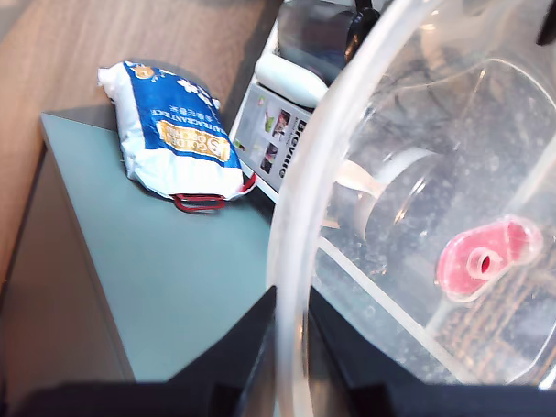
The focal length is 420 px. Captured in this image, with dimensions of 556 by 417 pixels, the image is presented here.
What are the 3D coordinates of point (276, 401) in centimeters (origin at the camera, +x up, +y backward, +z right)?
(-5.5, -11.8, 0.0)

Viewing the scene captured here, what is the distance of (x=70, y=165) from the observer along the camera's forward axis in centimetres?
77.3

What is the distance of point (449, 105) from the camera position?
189 millimetres

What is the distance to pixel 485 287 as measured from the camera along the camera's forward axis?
19.3 centimetres

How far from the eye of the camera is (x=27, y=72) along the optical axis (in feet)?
2.95

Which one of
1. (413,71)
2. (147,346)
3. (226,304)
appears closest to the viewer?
(413,71)

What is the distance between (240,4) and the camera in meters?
1.07

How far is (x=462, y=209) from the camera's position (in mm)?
193

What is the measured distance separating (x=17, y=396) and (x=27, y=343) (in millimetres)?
106

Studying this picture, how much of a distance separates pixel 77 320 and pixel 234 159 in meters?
0.50

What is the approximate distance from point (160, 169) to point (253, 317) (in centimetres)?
74.2

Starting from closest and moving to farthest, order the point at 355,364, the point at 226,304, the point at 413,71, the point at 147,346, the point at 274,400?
the point at 355,364 → the point at 274,400 → the point at 413,71 → the point at 147,346 → the point at 226,304

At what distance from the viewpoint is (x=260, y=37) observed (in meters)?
1.14

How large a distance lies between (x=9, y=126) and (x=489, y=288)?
1030 mm

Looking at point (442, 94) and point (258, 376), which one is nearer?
point (258, 376)

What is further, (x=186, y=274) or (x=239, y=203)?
(x=239, y=203)

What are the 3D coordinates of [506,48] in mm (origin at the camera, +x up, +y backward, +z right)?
(74, -192, 106)

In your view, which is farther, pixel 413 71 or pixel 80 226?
pixel 80 226

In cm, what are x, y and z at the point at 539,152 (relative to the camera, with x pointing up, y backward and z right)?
(2.7, -20.0, 12.6)

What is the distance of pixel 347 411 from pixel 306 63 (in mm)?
916

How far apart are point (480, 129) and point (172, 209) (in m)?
0.65

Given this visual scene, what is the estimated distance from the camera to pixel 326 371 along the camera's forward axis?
0.299 ft

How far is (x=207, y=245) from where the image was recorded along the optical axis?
703mm
